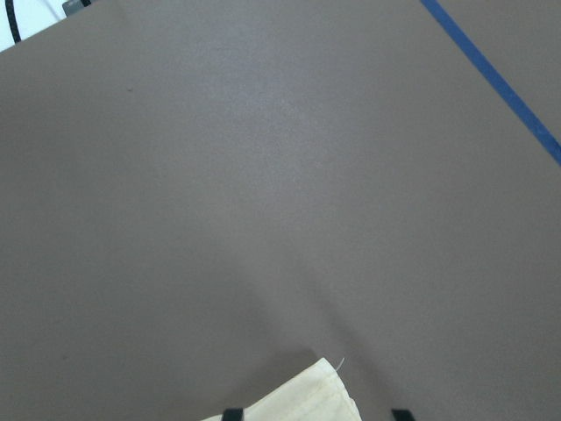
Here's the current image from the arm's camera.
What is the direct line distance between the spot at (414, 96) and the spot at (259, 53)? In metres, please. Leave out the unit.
0.114

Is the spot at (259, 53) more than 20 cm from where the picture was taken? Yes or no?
yes

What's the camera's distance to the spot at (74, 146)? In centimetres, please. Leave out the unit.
28.2

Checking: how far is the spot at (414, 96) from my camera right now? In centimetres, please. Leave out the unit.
27.8

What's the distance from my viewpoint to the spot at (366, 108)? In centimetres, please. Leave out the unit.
27.8

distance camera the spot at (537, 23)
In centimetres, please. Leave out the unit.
28.7

